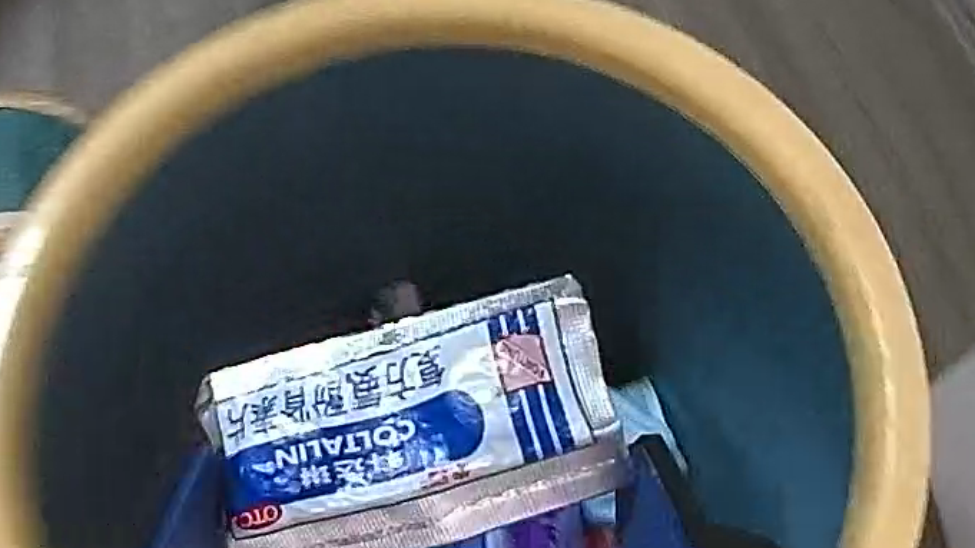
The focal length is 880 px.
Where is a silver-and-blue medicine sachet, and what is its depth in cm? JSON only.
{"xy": [411, 427], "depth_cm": 11.5}
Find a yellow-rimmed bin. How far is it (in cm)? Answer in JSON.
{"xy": [891, 341], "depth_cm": 21.0}
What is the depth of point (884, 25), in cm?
57.6
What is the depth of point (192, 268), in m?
0.302
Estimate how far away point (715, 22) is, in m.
0.590
